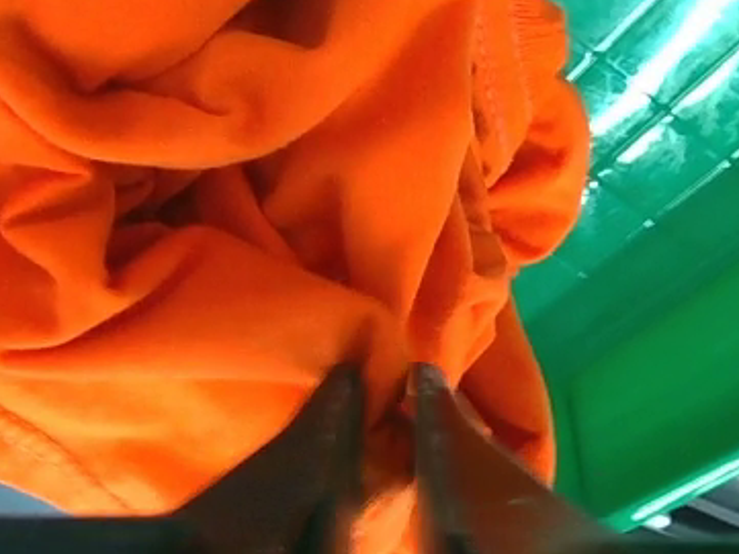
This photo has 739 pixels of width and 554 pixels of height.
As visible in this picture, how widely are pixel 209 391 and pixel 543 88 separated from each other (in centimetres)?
9.9

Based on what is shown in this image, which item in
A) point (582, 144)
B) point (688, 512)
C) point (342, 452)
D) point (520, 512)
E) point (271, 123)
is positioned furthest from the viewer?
point (688, 512)

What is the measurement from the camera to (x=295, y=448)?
0.101 m

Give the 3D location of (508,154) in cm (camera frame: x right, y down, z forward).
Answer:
(3.2, -2.8, 18.4)

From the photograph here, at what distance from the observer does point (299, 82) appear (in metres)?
0.123

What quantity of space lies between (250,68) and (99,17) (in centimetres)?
2.4

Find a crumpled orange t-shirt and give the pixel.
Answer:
[125,137]

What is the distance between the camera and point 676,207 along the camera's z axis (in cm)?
23.1

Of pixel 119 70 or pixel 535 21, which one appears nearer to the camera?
pixel 119 70

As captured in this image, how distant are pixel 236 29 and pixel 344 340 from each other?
2.10 inches

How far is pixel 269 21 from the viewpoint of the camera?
129 millimetres

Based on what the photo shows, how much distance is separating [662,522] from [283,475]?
30.7 centimetres

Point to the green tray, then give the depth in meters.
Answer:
[737, 301], 0.235 meters

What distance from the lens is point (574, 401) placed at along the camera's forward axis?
0.276 m

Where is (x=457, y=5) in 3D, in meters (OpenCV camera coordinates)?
(0.015, -0.047, 0.139)

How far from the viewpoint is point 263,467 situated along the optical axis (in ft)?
0.312

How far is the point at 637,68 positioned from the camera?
20.2 cm

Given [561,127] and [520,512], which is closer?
[520,512]

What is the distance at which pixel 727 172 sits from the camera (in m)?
0.222
